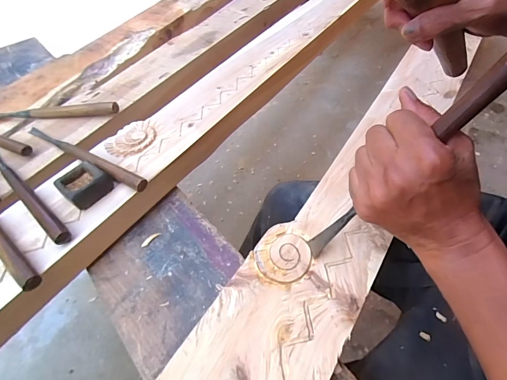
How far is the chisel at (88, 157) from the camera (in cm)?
43.2
